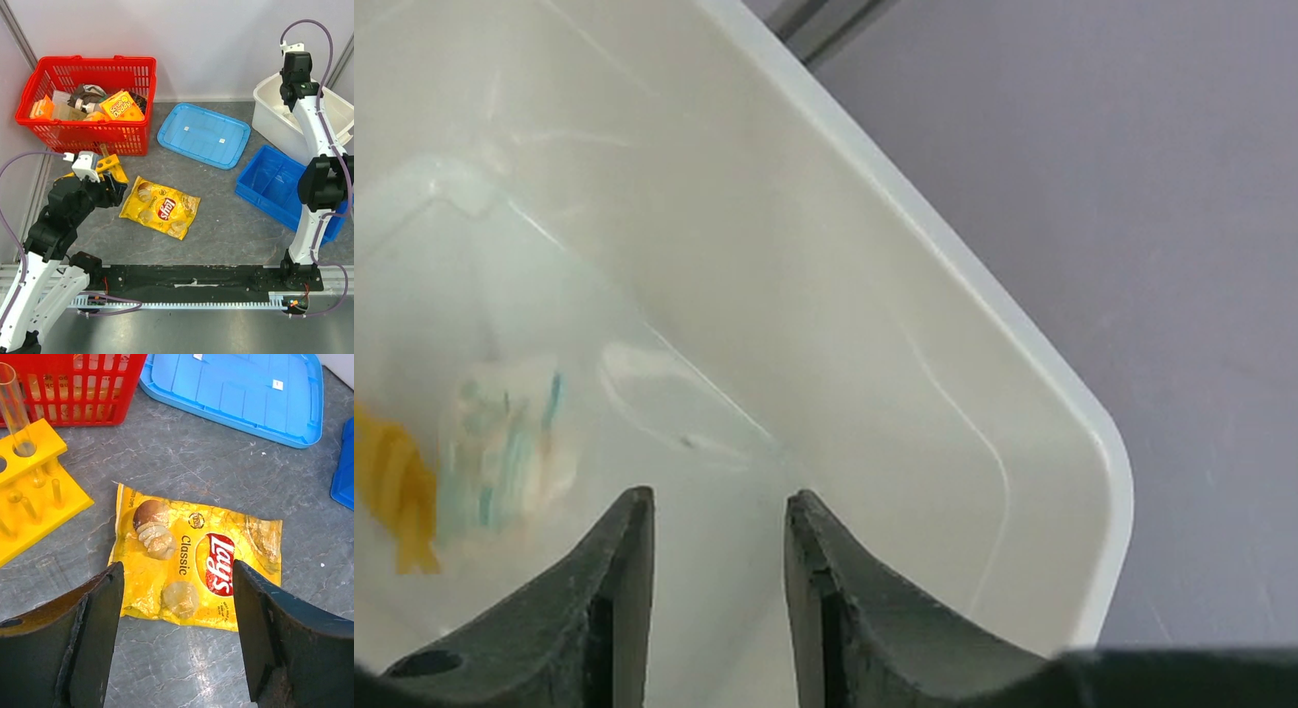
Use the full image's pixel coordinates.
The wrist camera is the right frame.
In the gripper's forward direction, the gap from the tips to the white bin at [982, 410] measures 12.7 cm.
The left/right gap between the gripper fingers and the white bin at [982, 410] measures 10.7 cm right.
